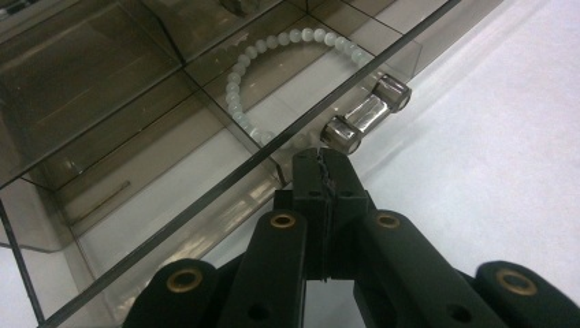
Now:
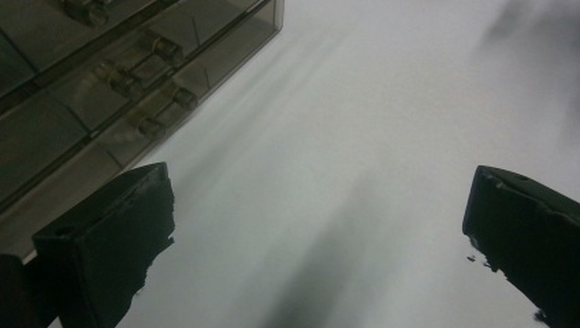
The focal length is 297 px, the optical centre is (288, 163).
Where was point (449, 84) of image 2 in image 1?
out of view
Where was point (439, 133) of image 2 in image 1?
out of view
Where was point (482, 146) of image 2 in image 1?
out of view
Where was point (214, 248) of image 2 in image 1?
hidden
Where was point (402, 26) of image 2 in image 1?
out of view
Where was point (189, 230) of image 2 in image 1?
hidden
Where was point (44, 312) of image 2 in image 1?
on the gripper
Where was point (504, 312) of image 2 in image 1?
out of view
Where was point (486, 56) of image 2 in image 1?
out of view
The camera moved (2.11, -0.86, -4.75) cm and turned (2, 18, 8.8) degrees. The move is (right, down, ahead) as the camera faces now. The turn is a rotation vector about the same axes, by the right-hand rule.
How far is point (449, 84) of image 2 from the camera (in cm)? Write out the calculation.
Same point in image 1: out of view, so can't triangulate
Estimated depth ~ 21.4 cm
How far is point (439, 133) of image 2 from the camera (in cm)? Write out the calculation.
Same point in image 1: out of view, so can't triangulate
Estimated depth ~ 19.1 cm
